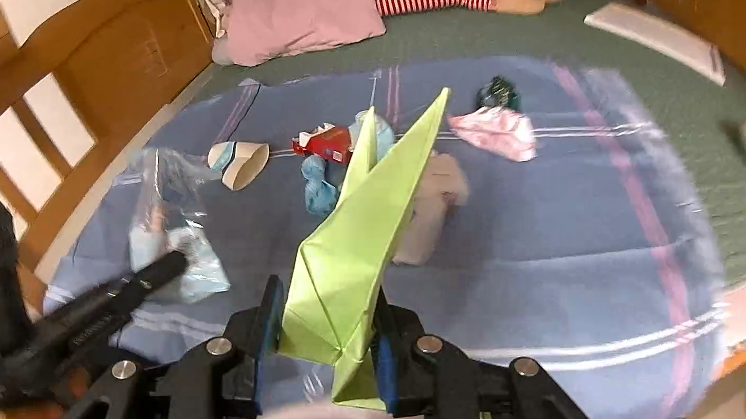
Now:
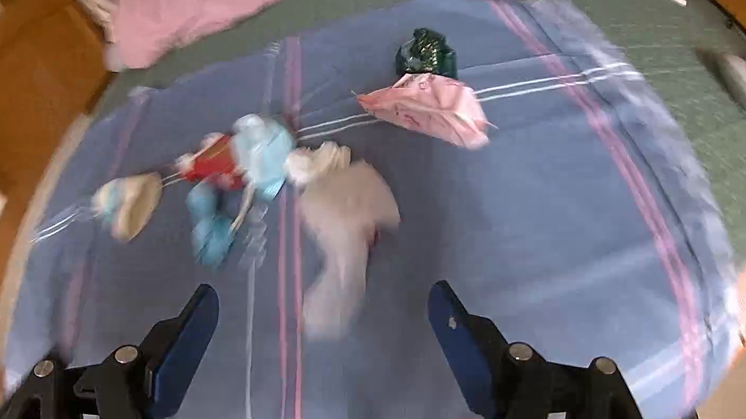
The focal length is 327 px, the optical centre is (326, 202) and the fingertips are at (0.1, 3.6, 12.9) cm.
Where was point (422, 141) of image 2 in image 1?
[488, 155]
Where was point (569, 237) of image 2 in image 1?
[586, 233]
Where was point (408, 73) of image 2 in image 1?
[485, 106]
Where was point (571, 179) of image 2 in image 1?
[592, 196]
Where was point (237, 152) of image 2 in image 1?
[351, 137]
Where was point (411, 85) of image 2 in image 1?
[486, 114]
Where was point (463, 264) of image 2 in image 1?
[509, 235]
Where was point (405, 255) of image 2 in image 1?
[469, 223]
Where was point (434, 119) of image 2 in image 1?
[499, 140]
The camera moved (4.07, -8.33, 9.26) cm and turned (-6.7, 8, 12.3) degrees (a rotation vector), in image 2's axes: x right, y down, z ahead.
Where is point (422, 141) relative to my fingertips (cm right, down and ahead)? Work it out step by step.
Match in image 1: (488, 155)
Lens distortion: too large to triangulate
Depth by eye ≈ 30.3 cm
Right of the camera ≈ 9.3 cm
Down from the camera ≈ -5.9 cm
From the fingertips = (right, down, depth) − fingertips = (9.3, -5.9, 30.3) − (0.1, 3.6, 12.9) = (9.2, -9.5, 17.4) cm
Would closing now pinch that exact spot? no
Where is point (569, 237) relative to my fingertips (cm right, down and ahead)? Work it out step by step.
Match in image 1: (586, 233)
Lens distortion: too large to triangulate
Depth by eye ≈ 20.3 cm
Right of the camera ≈ 19.0 cm
Down from the camera ≈ 2.8 cm
From the fingertips = (right, down, depth) − fingertips = (19.0, 2.8, 20.3) − (0.1, 3.6, 12.9) = (18.9, -0.8, 7.4) cm
Would closing now pinch that exact spot? no
